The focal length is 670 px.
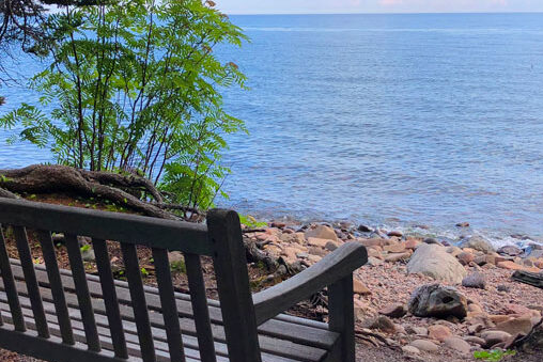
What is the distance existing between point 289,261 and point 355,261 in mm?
4021

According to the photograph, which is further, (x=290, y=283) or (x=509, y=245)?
(x=509, y=245)

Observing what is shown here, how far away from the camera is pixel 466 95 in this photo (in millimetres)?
37113

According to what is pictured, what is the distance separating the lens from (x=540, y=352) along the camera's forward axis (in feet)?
14.5

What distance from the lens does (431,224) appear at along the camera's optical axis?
13955mm

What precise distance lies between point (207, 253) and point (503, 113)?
30473mm

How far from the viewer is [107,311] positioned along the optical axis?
2553 mm

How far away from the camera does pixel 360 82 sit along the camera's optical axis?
4376 cm

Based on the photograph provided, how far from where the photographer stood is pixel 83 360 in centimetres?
273

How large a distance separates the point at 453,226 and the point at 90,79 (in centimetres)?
844

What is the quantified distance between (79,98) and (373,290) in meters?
4.27

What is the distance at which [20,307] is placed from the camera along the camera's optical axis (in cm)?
295

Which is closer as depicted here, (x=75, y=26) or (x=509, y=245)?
(x=75, y=26)

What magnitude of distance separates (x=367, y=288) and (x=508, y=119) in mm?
23712

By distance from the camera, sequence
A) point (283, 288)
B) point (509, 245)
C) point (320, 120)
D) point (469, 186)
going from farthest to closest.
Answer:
point (320, 120) → point (469, 186) → point (509, 245) → point (283, 288)

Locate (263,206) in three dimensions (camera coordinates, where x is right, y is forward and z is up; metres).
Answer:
(-0.19, 15.42, -0.59)

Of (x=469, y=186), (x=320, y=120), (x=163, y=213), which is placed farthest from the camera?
(x=320, y=120)

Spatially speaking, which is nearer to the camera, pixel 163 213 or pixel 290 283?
pixel 290 283

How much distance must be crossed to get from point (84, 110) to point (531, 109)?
2702 centimetres

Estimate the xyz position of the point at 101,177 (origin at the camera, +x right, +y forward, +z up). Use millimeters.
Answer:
(-1913, 7438, 35)

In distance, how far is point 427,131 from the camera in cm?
2625

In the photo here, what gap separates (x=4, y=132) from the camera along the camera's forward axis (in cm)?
2423

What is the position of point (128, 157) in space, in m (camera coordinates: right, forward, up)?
(-1.92, 8.93, 0.32)
